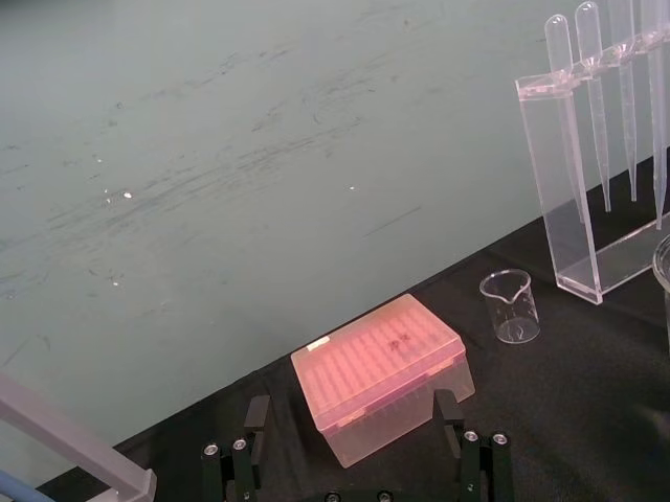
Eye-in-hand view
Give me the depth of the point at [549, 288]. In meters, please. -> 0.369 m.
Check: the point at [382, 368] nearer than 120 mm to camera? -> No.
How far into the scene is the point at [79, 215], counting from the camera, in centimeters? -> 56.0 cm.
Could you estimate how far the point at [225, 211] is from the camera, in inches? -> 24.3 in.
